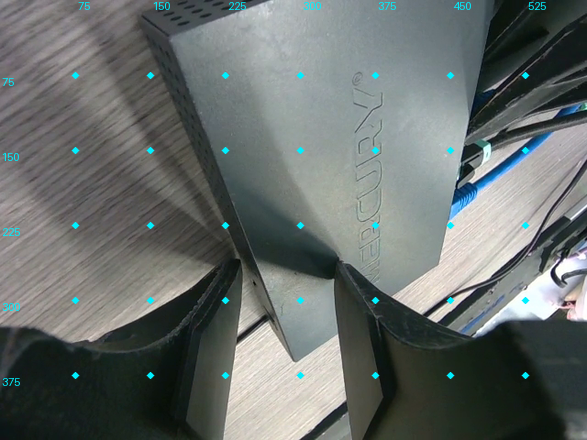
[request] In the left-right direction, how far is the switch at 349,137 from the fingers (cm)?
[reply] Right 2.0 cm
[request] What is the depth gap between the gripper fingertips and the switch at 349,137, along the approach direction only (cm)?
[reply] 0.8 cm
